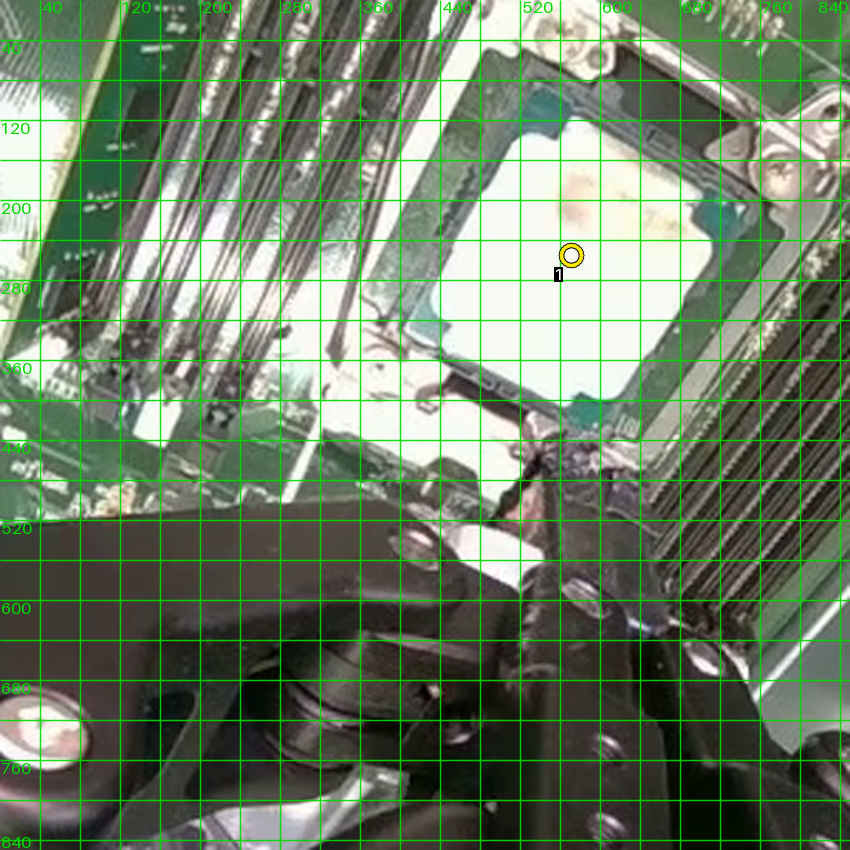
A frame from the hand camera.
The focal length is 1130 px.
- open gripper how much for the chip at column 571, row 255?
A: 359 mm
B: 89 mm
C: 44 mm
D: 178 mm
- C: 44 mm
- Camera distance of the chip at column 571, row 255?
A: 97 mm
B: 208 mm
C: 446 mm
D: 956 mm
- B: 208 mm
